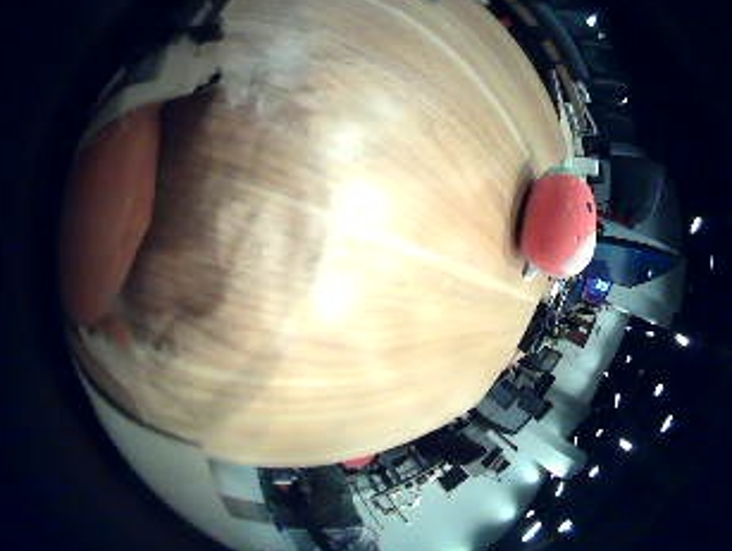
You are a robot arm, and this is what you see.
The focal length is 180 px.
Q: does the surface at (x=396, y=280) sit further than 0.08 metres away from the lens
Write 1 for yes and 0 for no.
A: 1
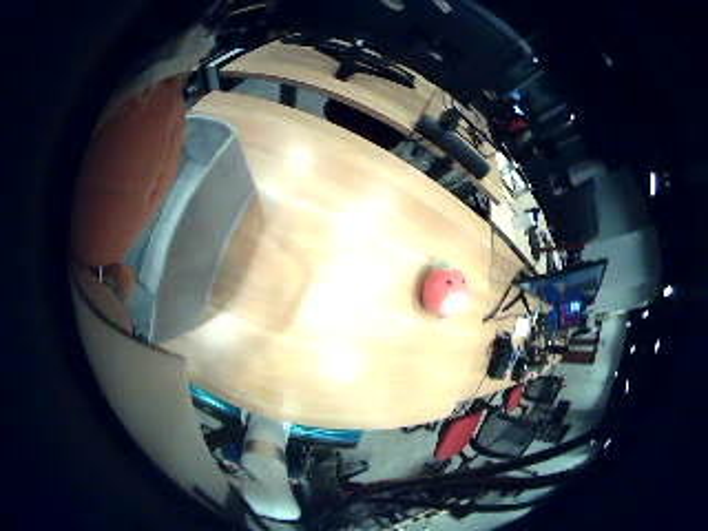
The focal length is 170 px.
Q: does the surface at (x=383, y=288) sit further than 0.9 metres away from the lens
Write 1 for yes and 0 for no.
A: 0
